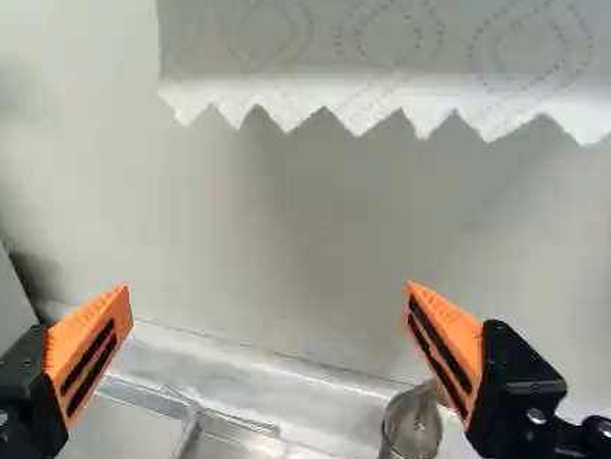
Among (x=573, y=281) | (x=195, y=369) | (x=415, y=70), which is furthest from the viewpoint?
(x=195, y=369)

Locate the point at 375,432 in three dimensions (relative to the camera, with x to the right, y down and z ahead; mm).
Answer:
(84, 252, 458)

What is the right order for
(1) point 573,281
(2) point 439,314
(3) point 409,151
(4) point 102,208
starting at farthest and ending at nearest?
(4) point 102,208 > (1) point 573,281 > (3) point 409,151 > (2) point 439,314

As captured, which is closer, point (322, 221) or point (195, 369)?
point (322, 221)

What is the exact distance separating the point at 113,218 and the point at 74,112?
13.3 centimetres

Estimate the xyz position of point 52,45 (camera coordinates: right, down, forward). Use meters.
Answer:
(-0.259, -0.188, 0.318)

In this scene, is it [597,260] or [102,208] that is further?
[102,208]

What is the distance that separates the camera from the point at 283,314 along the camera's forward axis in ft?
1.426

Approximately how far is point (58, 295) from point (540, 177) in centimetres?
64.0

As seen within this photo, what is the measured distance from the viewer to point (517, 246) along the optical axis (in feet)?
1.094

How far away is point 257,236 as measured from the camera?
1.261 feet

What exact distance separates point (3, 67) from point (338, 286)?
1.475 ft

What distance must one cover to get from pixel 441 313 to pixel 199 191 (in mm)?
286

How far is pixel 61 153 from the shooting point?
0.382m

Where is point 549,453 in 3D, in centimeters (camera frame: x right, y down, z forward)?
(6.6, 6.1, 10.5)

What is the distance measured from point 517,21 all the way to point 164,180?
34.7 cm

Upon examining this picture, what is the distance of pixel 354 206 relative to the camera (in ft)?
1.129

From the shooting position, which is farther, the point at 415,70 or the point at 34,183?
the point at 34,183

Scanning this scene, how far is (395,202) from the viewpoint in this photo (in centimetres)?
33.4

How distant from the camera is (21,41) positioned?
1.054ft

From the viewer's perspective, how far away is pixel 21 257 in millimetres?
494

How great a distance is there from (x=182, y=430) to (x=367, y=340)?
27.7 centimetres

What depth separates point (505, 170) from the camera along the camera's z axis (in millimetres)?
302
